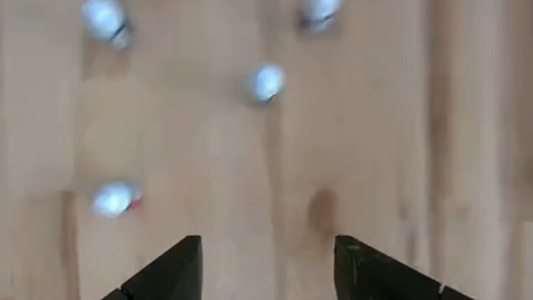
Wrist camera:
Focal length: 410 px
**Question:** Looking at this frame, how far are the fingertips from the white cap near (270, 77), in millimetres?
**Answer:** 124

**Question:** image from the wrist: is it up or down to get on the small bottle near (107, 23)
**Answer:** up

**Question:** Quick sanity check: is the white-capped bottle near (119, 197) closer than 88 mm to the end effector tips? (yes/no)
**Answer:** no

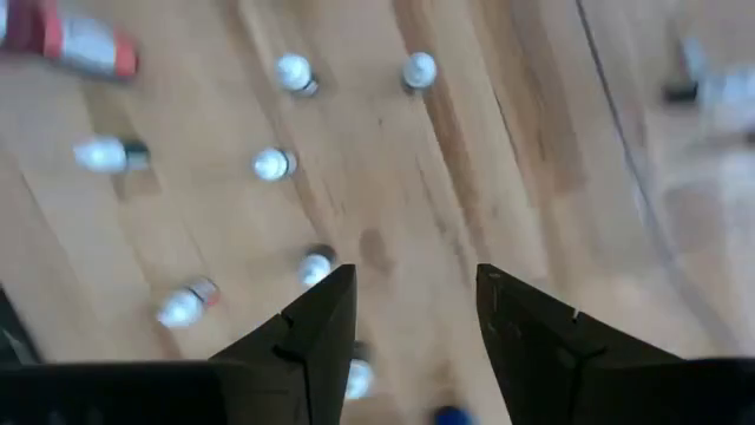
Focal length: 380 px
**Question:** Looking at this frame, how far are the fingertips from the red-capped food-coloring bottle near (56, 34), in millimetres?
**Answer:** 205

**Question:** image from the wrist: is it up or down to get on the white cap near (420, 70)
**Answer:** up

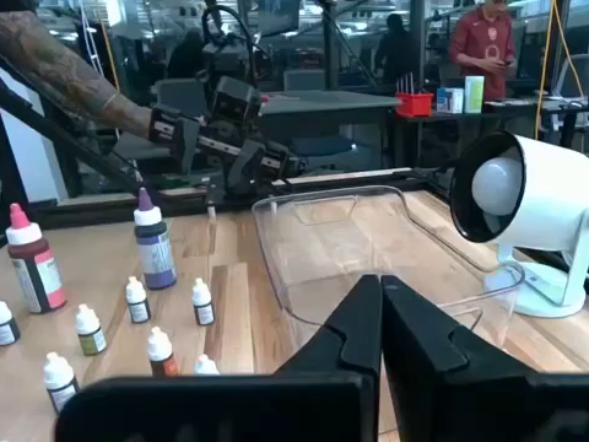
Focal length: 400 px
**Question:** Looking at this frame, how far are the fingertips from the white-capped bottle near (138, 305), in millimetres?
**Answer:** 373

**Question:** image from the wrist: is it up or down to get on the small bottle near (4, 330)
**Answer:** down

